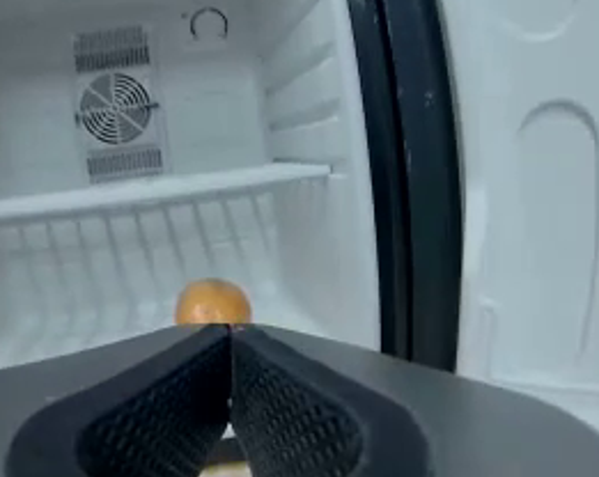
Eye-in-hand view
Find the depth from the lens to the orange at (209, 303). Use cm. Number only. 28.9
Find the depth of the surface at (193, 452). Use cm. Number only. 9.2
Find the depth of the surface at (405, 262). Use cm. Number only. 21.5
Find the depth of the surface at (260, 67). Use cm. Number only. 36.1
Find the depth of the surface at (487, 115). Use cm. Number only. 15.9
